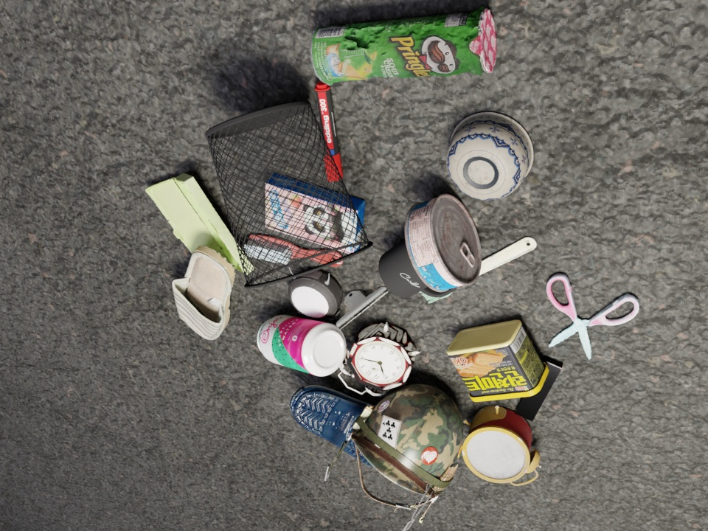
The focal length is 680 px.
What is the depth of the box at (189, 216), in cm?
112.7
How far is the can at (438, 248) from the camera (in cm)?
93.7
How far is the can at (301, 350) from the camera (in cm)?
116.3
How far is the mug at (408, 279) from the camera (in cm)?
101.5
